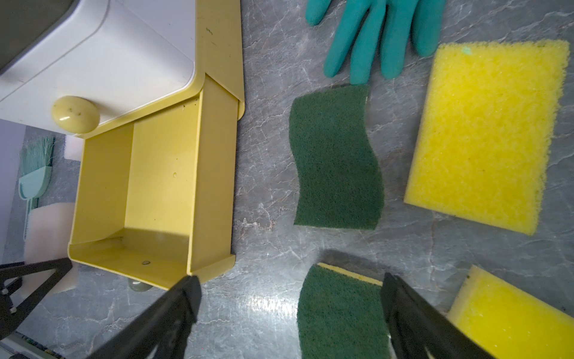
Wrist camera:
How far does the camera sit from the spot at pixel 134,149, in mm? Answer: About 299 millimeters from the camera.
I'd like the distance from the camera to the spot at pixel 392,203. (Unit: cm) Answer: That's 16.8 centimeters.
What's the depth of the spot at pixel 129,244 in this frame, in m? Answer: 0.281 meters from the camera.
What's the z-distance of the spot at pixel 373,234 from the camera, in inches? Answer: It's about 6.7 inches away.
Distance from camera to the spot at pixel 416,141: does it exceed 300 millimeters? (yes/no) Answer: No.
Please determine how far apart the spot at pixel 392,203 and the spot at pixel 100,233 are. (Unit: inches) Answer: My estimate is 13.8 inches.
